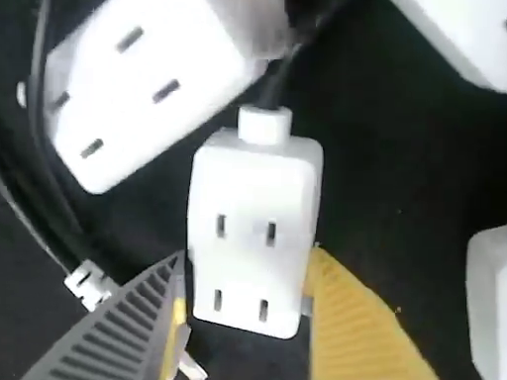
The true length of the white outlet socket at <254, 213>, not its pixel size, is 0.056 meters.
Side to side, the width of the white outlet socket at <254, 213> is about 0.031 meters.
